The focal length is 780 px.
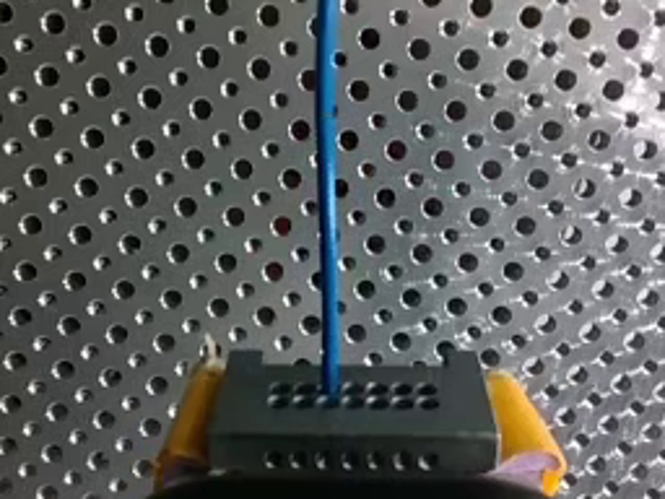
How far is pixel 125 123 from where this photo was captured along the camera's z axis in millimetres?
321

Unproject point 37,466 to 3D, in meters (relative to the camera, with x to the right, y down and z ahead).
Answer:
(-0.131, 0.097, 0.348)

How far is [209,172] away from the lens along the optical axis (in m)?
0.321

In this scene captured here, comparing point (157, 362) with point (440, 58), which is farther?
point (157, 362)

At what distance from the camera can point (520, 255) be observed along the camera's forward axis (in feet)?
1.086

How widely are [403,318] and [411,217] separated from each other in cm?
4.4

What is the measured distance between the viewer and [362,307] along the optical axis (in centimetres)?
33.5

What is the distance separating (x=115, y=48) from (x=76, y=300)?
105 millimetres

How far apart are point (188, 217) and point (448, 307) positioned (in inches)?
4.64

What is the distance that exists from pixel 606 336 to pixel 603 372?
0.056 feet

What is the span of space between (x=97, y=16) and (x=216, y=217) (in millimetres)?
89

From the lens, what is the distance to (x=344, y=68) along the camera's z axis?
31.3 centimetres

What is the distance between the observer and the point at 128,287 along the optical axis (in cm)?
33.5

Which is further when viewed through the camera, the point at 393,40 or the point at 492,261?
the point at 492,261

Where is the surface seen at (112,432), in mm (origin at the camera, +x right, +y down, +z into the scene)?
(-97, 81, 345)

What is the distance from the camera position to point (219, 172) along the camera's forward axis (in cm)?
32.1

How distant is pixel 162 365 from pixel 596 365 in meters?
0.190

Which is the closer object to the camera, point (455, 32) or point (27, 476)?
point (455, 32)

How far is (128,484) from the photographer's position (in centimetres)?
35.2

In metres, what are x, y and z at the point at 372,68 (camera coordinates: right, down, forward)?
(0.016, -0.072, 0.313)

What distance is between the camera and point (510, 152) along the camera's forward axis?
0.321 m
